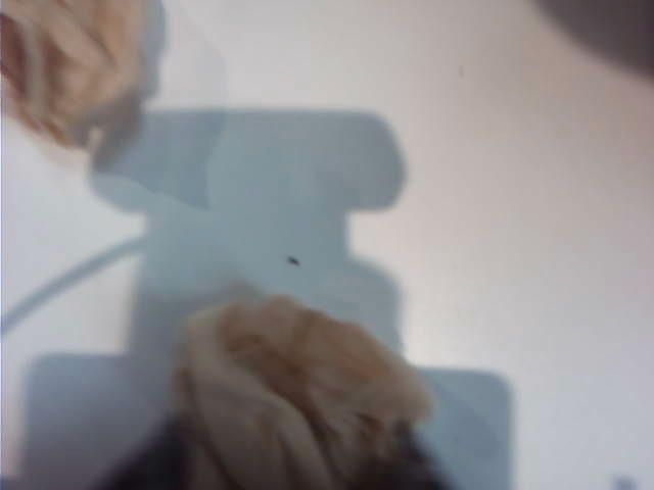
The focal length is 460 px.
the point at <44, 395> z-depth	11.6 cm
distance the point at <541, 150> to the point at <428, 346>	6.1 cm
the point at <561, 98> distance from lens	12.9 cm
the point at <488, 320> depth (from camera)	12.0 cm
depth of the point at <120, 60>	10.9 cm
depth to the point at <358, 52>	13.1 cm
range the point at <44, 395> to the point at <561, 98>	15.7 cm
the point at <428, 346> z-depth	11.9 cm
